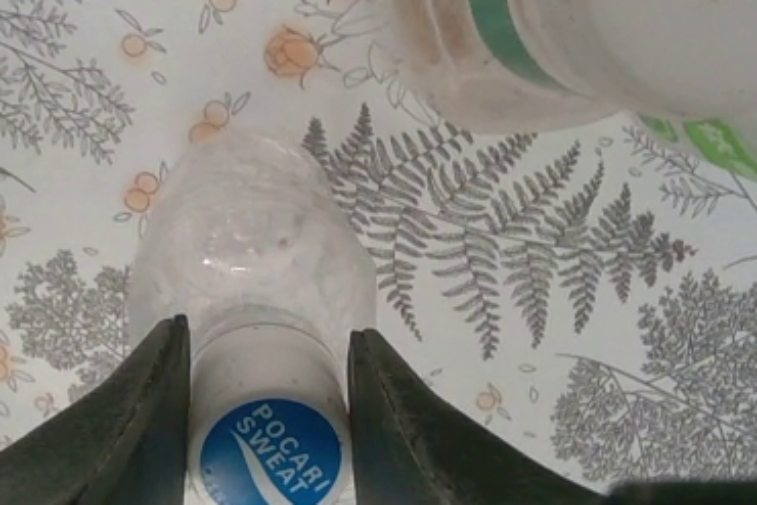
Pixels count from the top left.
How far forward of the tool tip is the capped bottle located at (506, 13), along the tool axis?
1.1 inches.
Is the fingertip distance to the cap located at (269, 461) shorter than 2 inches? Answer yes or no.
Yes.
distance left right from fingers to the capped bottle located at (506, 13)?
Right by 1.5 inches.
